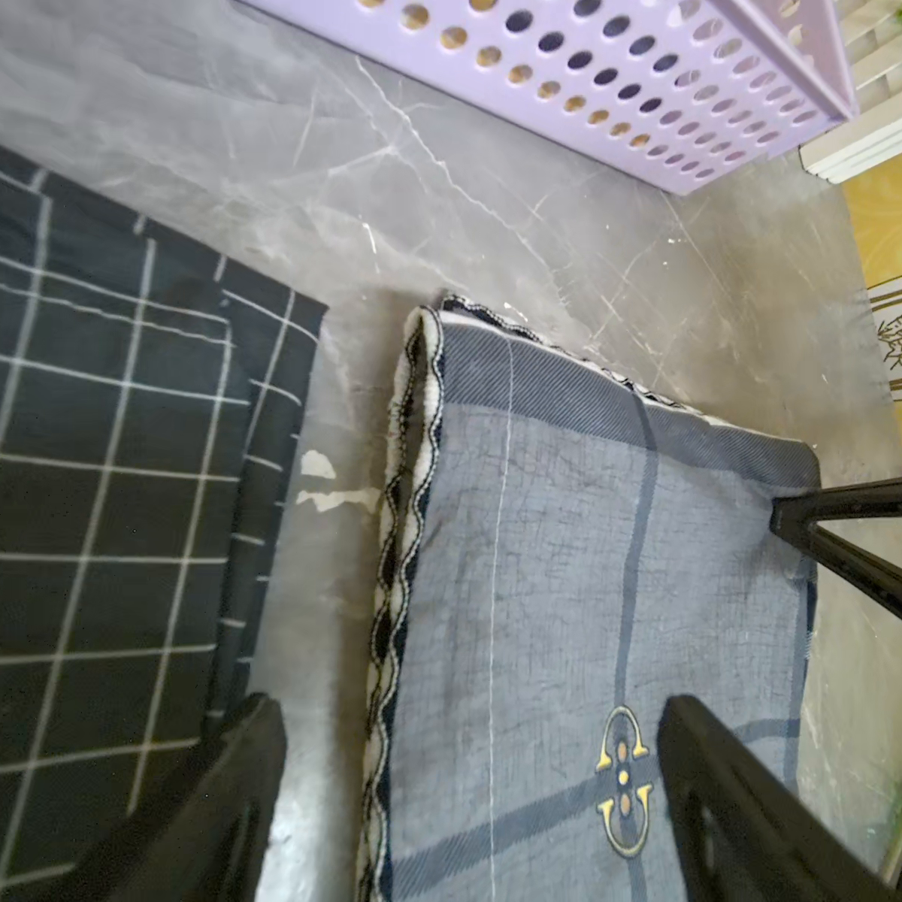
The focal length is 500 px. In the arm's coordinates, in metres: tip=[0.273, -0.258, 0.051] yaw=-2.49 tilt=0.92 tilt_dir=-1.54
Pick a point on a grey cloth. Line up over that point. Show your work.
Grey cloth: pixel (592, 584)
Going straight down, the gripper lands at: (367, 684)
Error right in the image ≈ 0.083 m
Error up in the image ≈ 0.021 m
Image right, in the arm's axes = (cos(yaw), sin(yaw)) = (cos(-2.49), sin(-2.49)) = (-0.795, -0.606)
Image up, in the arm's axes = (-sin(yaw), cos(yaw)) = (0.606, -0.795)
Move = error right · image right + error up · image up = 0.083 · (-0.795, -0.606) + 0.021 · (0.606, -0.795) = (-0.053, -0.067) m
Target = tip + move = (0.273, -0.258) + (-0.053, -0.067) = (0.220, -0.325) m
Distance to move = √((-0.053)² + (-0.067)²) = 0.085 m
Already lined up (within 0.02 m)? 0.085 ≥ 0.02, so no
